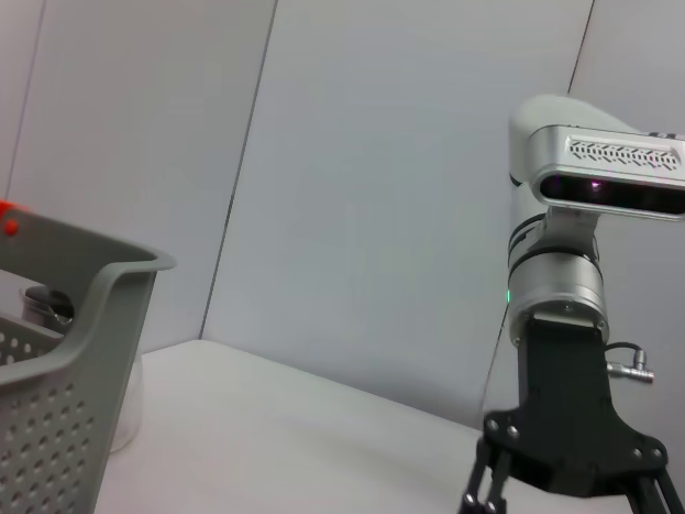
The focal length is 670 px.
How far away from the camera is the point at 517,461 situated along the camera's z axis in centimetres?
33.4

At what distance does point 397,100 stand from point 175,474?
53.7 centimetres

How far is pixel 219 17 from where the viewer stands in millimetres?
771

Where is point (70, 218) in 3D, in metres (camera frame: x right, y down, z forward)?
(-0.251, -0.036, 0.621)

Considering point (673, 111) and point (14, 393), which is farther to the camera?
point (673, 111)

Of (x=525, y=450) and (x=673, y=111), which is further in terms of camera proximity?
(x=673, y=111)

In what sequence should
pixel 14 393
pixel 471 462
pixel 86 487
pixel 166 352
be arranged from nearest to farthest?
pixel 14 393, pixel 86 487, pixel 471 462, pixel 166 352

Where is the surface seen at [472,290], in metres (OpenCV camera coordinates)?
(0.163, 0.042, 0.845)

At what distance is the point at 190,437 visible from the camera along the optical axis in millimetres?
599

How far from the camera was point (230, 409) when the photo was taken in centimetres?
68.8

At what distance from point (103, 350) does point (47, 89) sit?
34.7cm

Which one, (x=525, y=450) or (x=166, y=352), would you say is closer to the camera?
(x=525, y=450)

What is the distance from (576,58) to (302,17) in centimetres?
34.8

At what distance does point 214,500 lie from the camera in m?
0.500

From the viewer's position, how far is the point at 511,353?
0.837m

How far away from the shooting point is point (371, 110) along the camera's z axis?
866 millimetres

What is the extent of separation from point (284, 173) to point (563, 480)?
638 millimetres

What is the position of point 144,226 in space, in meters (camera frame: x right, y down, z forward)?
(-0.217, -0.034, 0.737)

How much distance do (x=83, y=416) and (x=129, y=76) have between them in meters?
0.439

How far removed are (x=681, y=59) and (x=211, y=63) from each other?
1.780 feet

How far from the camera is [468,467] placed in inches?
27.48

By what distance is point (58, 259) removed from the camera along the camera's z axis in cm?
37.2

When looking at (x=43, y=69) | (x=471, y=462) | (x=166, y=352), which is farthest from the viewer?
(x=166, y=352)
